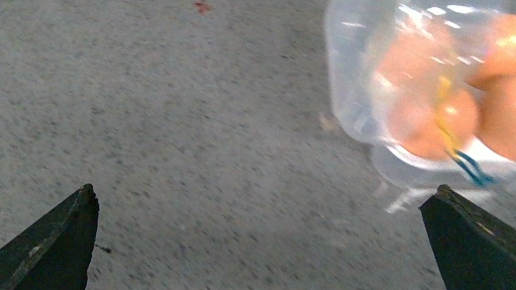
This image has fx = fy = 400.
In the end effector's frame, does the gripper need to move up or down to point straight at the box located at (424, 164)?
Down.
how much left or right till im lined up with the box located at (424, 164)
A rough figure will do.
Right 96 mm.
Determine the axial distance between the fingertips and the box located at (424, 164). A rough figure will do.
About 91 mm.
